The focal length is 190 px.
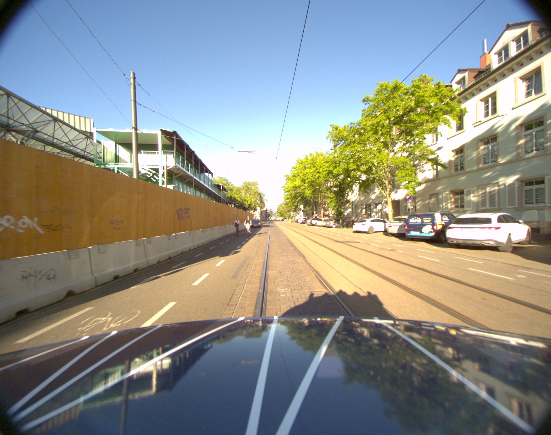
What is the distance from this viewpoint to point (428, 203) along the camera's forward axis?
18.1 metres

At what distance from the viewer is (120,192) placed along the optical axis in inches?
225

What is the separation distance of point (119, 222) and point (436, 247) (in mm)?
14981

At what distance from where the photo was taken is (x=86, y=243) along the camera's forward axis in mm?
4696

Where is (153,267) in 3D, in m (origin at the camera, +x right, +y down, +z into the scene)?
(-4.49, 1.74, 7.06)

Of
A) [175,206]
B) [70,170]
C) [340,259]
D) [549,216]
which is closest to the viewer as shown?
[70,170]

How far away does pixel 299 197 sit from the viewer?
49.2 m

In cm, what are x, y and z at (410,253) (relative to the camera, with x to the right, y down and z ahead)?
(675, 172, 977)

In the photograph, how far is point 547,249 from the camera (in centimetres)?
933

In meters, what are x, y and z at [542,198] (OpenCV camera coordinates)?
(14.56, -1.14, 10.59)

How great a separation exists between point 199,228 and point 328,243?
27.8 feet

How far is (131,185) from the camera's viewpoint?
242 inches

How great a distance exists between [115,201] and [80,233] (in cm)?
136

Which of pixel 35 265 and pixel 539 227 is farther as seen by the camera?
pixel 539 227

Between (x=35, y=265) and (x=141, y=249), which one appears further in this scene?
(x=141, y=249)

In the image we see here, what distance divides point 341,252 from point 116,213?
353 inches

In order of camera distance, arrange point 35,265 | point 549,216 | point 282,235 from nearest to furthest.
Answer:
point 35,265, point 549,216, point 282,235

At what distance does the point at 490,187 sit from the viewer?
1291cm

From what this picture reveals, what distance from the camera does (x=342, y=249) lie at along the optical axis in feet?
34.9

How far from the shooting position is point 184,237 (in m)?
9.87

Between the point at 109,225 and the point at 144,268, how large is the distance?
1.93m

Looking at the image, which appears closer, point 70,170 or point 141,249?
point 70,170

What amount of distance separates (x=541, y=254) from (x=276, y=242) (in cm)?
1283
